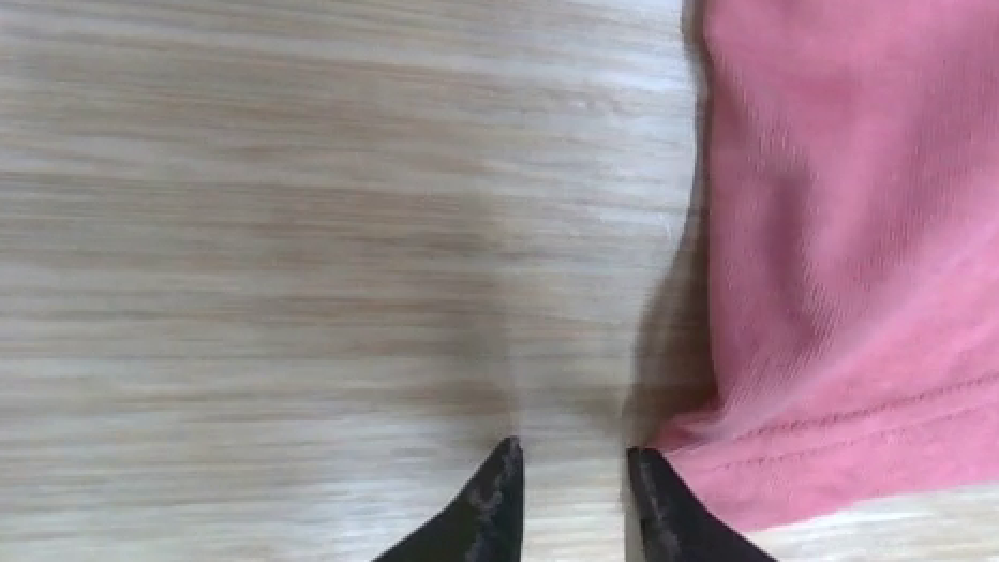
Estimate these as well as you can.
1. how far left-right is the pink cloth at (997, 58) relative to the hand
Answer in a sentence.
Laterally, the pink cloth at (997, 58) lies away from the gripper tips by 2.7 in to the right.
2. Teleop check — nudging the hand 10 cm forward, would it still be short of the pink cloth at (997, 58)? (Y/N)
N.
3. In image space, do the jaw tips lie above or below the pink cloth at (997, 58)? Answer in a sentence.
In the camera image, the jaw tips are below the pink cloth at (997, 58).
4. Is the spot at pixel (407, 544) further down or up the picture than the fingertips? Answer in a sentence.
The spot at pixel (407, 544) is further down in the picture.
